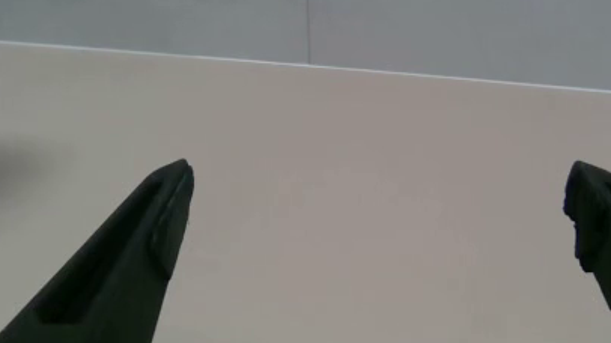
Farther one, pixel (553, 38) or pixel (59, 289)?
Answer: Pixel (553, 38).
Looking at this photo, what's the depth of pixel (267, 330)?
Answer: 36.2 cm.
Distance of pixel (407, 95) from the lens?
Answer: 67.1 cm.
Which of pixel (148, 94) and pixel (42, 254) is at the greater distance from the camera?
Answer: Pixel (148, 94).
Distance of pixel (386, 23) from the lens?
Answer: 76.1 cm.
Give the 3D distance separating pixel (407, 95) and pixel (42, 254).
Answer: 46.6 cm.
